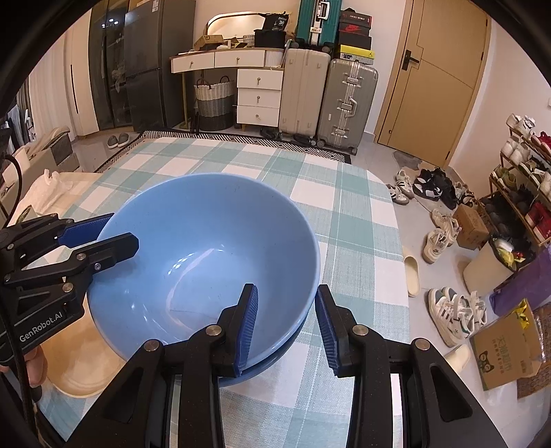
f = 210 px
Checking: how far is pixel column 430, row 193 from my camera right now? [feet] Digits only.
4.7
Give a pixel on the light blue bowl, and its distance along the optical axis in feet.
column 207, row 255, 0.7 feet
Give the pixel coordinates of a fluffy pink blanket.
Not in view.
